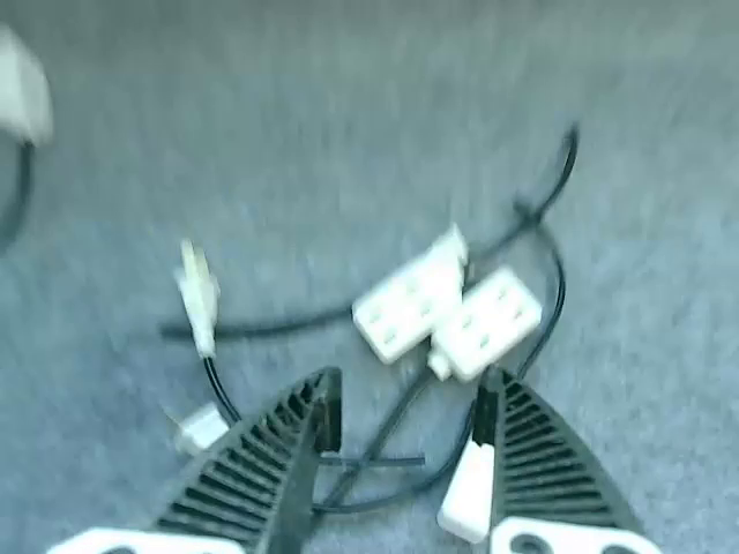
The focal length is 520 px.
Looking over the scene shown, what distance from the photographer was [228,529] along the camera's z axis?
3.05 inches

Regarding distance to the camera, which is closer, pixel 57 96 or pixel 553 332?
pixel 553 332

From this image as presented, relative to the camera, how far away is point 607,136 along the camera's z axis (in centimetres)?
28.5

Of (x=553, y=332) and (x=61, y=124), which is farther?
(x=61, y=124)

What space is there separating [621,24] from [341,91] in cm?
16.9

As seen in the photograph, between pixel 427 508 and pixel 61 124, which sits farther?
pixel 61 124

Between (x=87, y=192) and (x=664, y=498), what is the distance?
32.4cm

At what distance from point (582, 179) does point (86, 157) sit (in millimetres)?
272

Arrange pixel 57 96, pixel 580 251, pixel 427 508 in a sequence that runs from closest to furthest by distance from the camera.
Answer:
pixel 427 508, pixel 580 251, pixel 57 96

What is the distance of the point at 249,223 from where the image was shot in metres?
0.277

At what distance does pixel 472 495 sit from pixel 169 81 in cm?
27.5

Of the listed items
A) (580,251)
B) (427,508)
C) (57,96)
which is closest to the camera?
(427,508)

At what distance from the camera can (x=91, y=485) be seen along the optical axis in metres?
0.238

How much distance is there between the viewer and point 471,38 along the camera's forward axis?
30.7 centimetres

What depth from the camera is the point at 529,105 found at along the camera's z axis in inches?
11.50

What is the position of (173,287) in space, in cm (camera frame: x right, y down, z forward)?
(-10.7, 0.5, 26.7)

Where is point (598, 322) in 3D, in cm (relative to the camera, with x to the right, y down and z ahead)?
(10.6, 2.2, 25.7)

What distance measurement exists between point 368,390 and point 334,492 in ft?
0.155

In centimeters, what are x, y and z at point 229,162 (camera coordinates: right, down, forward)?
(-8.5, -6.4, 28.8)

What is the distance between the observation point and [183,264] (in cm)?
27.1

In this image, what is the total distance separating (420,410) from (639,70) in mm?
226

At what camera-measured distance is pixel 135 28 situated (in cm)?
31.7

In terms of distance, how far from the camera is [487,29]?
1.012ft
